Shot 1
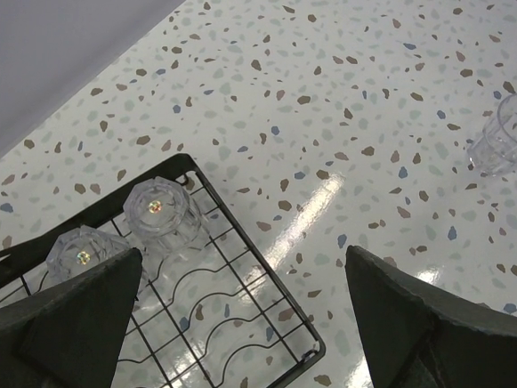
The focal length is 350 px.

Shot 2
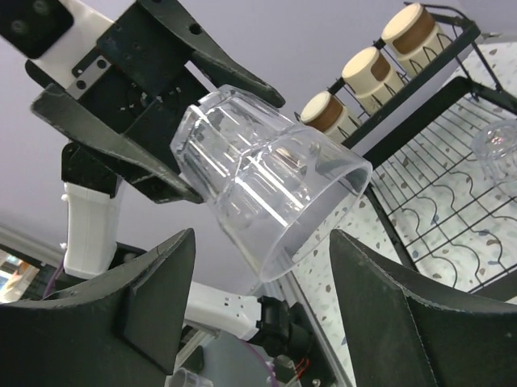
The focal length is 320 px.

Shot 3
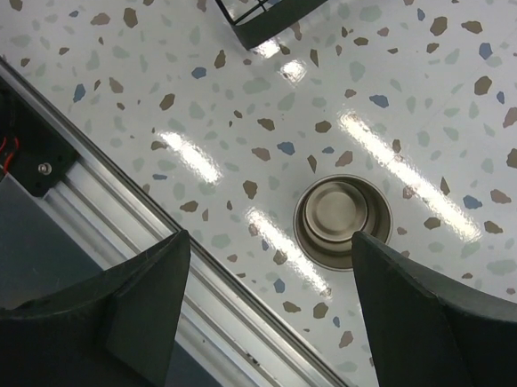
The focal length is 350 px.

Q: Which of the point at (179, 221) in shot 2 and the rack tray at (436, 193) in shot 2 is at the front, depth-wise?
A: the rack tray at (436, 193) in shot 2
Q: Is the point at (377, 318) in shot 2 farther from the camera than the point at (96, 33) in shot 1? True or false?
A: false
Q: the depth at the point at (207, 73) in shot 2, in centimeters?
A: ~21.8 cm
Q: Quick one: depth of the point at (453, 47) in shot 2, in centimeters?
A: ~40.0 cm
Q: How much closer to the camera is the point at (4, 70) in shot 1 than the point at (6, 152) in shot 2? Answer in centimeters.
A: 18.8 cm
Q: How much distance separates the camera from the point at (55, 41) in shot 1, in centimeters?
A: ~50.0 cm
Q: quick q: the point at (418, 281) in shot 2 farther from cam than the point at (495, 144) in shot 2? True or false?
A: false
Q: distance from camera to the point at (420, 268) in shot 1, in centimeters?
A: ~43.5 cm
